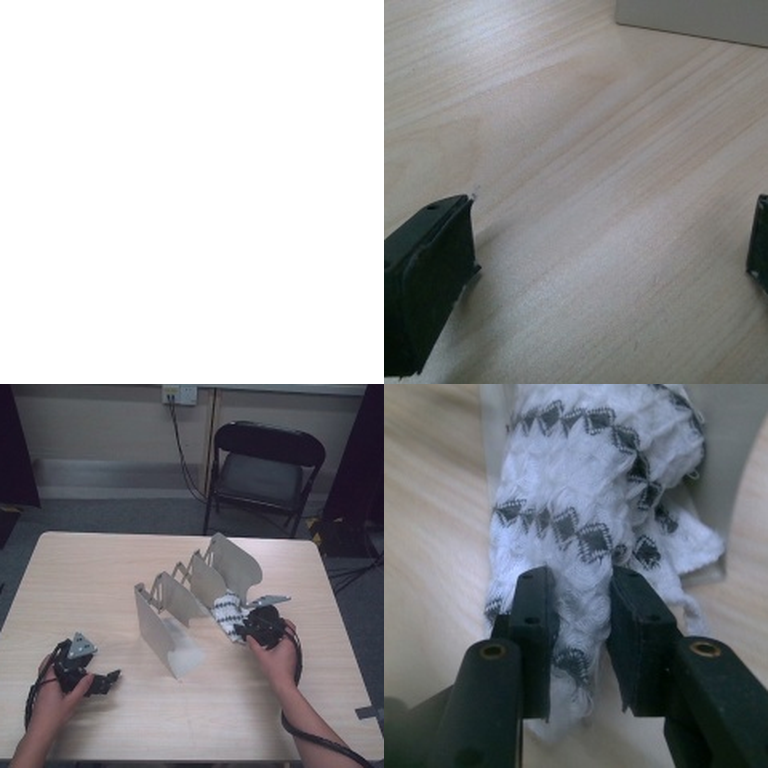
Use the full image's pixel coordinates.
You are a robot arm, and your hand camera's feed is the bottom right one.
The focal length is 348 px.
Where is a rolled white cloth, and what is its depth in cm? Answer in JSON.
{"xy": [584, 504], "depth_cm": 8.9}
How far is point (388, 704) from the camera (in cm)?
5.9
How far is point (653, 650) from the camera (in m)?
0.072
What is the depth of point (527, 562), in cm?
10.1
